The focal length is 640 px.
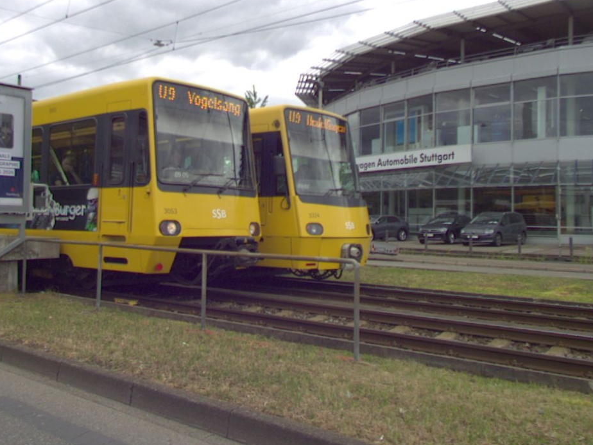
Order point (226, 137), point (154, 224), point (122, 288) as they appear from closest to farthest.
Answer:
point (154, 224), point (226, 137), point (122, 288)

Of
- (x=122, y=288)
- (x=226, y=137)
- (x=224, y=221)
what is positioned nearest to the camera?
(x=224, y=221)

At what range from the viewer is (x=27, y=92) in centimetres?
977

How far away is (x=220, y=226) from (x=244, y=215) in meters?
0.81

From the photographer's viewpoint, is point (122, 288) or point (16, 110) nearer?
point (16, 110)

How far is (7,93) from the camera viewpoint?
9556mm

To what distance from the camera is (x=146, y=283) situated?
12257 mm

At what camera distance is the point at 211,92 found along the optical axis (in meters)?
10.7

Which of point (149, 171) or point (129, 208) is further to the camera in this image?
point (149, 171)

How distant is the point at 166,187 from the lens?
975cm

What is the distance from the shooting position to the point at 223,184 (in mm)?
10767

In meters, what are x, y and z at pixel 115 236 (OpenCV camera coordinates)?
(-2.91, 0.22, 10.01)

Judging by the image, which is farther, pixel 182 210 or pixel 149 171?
pixel 149 171

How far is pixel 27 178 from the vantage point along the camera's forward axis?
986 cm

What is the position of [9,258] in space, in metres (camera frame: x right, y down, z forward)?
(-4.58, 0.57, 9.77)

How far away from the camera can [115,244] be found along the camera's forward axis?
9598mm

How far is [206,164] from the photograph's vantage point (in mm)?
11981

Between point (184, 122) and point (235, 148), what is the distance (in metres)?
1.26

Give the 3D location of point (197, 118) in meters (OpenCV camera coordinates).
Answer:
(-1.70, -1.72, 10.69)

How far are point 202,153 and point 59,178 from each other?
8.83ft

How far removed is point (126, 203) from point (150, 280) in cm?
257

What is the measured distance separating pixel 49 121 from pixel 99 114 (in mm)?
1430

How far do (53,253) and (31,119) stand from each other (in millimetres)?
2190
